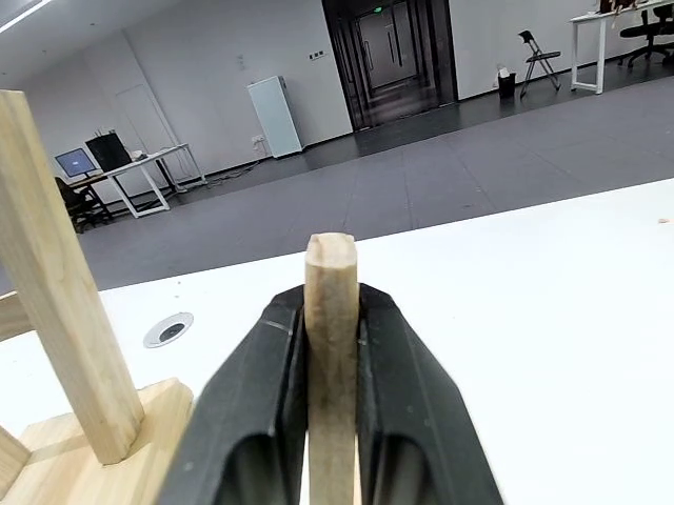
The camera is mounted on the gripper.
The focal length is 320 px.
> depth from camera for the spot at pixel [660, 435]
0.158 meters
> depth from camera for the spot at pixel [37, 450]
0.238 meters
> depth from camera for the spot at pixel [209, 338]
0.346 meters
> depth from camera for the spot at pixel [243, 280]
0.434 meters
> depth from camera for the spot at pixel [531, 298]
0.258 meters
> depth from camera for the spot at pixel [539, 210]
0.362 meters
